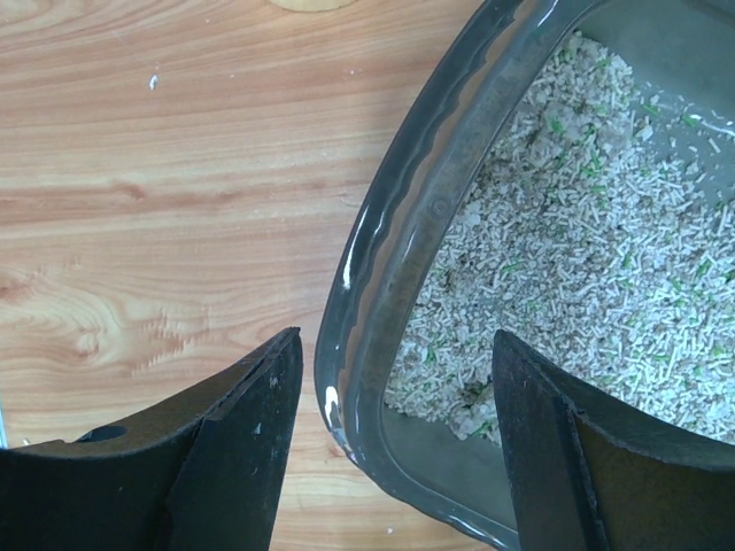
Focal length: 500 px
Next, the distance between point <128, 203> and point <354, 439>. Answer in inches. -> ~8.2 in
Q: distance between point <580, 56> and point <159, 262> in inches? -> Close to 10.2 in.
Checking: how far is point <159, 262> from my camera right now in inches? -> 11.9 in, roughly.
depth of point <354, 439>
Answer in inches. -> 7.1 in.
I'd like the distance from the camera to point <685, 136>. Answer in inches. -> Close to 9.9 in.
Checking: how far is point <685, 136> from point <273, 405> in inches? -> 10.1 in or so.
